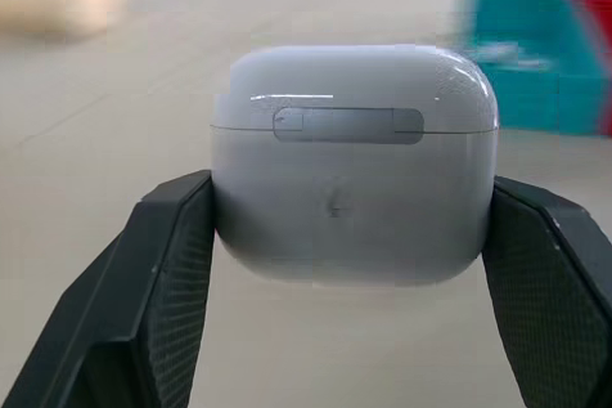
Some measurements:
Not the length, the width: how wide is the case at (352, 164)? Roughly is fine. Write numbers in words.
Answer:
Fifty millimetres
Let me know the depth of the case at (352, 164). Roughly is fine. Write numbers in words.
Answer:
Eighty-nine millimetres
